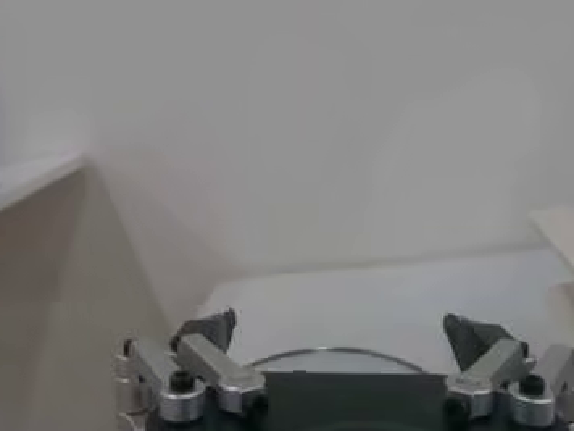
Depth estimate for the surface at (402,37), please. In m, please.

Estimated at 0.60 m.

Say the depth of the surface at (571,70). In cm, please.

Depth: 57 cm.

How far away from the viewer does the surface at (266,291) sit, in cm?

About 70 cm from the camera.

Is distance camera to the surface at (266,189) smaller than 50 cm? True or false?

false

